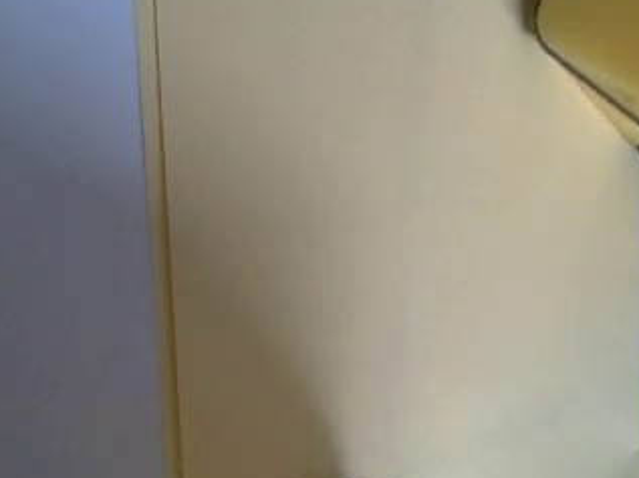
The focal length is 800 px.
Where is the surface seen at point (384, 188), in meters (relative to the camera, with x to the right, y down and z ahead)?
(0.007, -0.006, 0.088)

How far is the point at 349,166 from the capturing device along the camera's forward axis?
3.29 inches

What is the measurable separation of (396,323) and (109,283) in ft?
0.125

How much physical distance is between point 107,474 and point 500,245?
2.31 inches

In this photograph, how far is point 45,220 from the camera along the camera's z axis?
0.062 metres

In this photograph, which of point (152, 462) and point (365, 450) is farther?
point (365, 450)

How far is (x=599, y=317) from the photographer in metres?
0.127

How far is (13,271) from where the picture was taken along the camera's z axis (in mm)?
61

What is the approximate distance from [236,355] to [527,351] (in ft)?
0.172

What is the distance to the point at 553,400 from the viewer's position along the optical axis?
12.0cm

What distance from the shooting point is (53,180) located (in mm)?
62

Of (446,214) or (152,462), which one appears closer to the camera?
(152,462)

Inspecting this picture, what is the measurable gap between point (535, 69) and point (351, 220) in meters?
0.037

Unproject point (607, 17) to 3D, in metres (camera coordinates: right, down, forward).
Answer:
(0.034, -0.026, 0.094)

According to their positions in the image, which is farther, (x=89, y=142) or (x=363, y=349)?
(x=363, y=349)

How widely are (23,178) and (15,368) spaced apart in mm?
15

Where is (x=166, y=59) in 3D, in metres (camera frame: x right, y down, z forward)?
(-0.013, -0.015, 0.066)

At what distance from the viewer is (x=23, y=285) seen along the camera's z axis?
0.202 feet

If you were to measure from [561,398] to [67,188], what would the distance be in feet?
0.284

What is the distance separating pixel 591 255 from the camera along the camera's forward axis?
12.2 cm

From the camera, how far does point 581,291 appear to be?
12.2cm
